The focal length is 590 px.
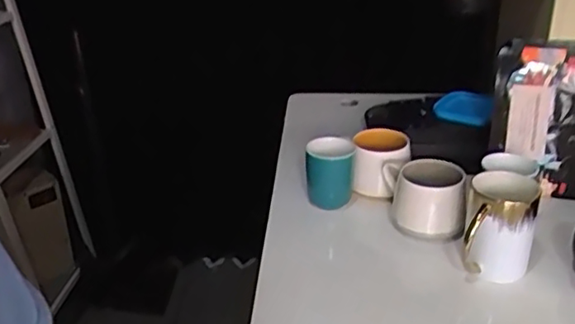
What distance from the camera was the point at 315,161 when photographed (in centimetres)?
77.1

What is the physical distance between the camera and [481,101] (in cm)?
87.8

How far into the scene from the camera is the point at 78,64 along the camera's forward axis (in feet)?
5.446

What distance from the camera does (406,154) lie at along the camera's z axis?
0.786 meters

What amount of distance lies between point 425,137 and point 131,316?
4.192 ft

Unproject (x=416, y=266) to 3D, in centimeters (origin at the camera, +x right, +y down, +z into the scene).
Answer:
(15.7, 12.7, 72.3)

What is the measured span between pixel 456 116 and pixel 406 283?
314mm

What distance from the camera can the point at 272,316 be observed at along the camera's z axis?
3.062ft

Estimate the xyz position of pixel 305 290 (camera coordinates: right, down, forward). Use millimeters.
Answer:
(26, 191, 885)

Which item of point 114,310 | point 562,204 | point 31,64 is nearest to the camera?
point 562,204

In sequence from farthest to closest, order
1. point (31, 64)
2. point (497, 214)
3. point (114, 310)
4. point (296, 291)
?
point (114, 310), point (31, 64), point (296, 291), point (497, 214)

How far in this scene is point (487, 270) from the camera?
25.64 inches

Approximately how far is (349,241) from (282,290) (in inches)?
7.05

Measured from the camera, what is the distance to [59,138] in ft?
5.727

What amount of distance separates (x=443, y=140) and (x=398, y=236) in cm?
23.3

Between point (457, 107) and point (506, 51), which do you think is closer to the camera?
point (506, 51)

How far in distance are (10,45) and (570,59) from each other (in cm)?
140.3

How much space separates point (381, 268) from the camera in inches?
30.35

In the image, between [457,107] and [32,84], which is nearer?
[457,107]

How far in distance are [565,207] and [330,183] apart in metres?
0.326

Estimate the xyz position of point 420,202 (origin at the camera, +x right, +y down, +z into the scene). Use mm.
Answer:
(164, 49, 731)

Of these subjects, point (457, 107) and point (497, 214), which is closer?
point (497, 214)

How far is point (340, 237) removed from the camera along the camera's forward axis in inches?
32.58
